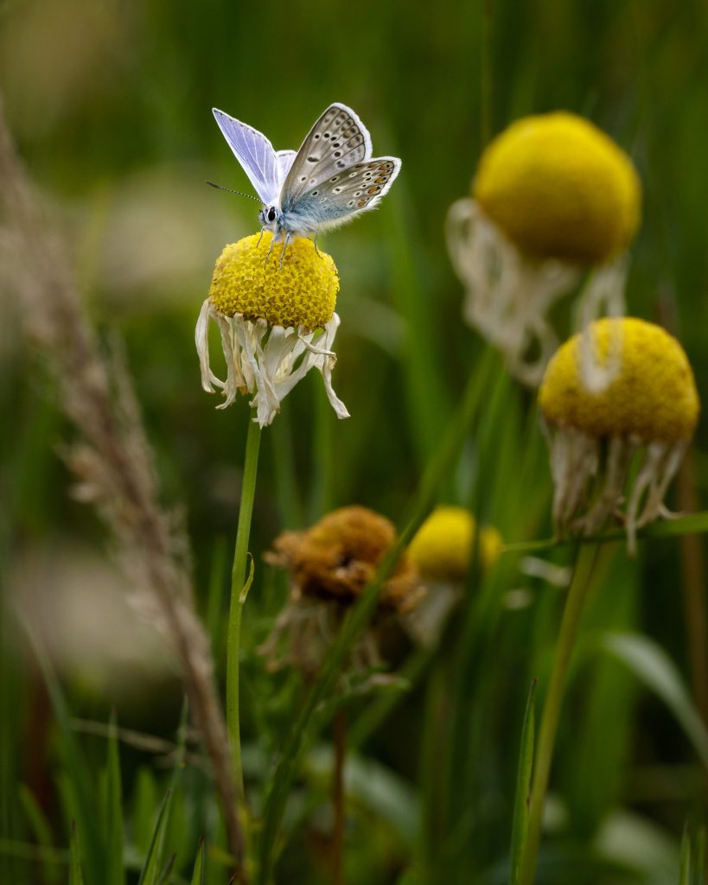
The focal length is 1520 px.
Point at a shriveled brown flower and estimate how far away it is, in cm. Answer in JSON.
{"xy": [335, 586], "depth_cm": 19.2}
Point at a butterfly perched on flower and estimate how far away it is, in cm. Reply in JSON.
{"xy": [311, 173], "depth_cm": 17.6}
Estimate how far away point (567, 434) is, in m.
0.185
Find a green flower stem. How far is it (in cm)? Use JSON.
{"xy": [237, 600], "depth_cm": 15.7}
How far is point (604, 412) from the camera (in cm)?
18.0
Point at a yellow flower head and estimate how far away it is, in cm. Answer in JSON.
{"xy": [617, 425], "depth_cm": 18.1}
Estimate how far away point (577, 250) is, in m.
0.185
